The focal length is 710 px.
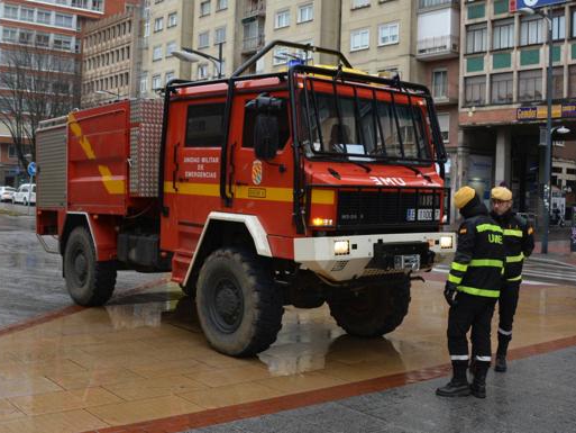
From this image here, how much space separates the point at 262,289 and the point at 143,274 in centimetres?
739

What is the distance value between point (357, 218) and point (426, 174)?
123 centimetres

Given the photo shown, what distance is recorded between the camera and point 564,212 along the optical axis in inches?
1883

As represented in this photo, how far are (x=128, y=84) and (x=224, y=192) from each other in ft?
234

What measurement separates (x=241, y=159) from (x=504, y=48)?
3719cm

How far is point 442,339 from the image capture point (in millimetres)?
8322

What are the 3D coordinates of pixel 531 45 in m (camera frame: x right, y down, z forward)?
(13.63, -9.55, 39.54)

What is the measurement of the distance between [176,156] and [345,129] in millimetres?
2115

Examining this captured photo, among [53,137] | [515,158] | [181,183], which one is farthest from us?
[515,158]

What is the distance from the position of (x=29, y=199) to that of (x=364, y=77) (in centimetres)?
4898

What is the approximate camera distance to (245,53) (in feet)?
189

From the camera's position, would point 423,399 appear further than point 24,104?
No

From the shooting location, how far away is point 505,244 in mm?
6533

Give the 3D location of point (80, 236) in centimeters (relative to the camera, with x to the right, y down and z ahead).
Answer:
(-290, 28, 986)

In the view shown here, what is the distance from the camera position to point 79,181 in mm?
9857

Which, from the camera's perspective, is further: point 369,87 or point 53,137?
point 53,137

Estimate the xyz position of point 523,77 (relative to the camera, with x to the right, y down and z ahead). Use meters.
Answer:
(13.31, -7.86, 39.89)

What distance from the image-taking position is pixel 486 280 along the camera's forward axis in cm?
588

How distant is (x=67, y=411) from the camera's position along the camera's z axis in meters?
5.26

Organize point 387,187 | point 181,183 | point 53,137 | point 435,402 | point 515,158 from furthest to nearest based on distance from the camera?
point 515,158
point 53,137
point 181,183
point 387,187
point 435,402

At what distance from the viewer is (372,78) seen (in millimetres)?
7376

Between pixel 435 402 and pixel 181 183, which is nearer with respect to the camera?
pixel 435 402

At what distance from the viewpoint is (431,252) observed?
23.3 feet
